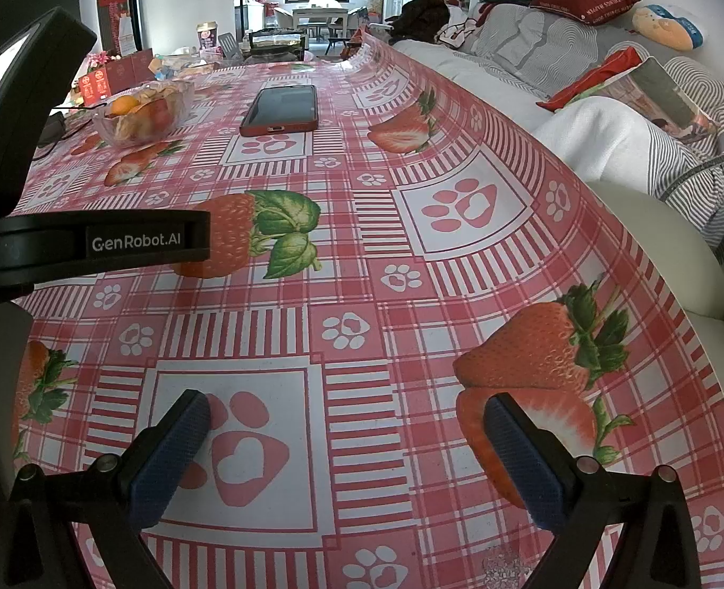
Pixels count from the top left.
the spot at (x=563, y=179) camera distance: 12.6 cm.
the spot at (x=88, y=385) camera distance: 10.5 cm.
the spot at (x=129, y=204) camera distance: 19.4 cm.
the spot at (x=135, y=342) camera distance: 12.3 cm.
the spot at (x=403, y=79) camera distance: 31.0 cm.
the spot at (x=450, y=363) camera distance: 12.7 cm.
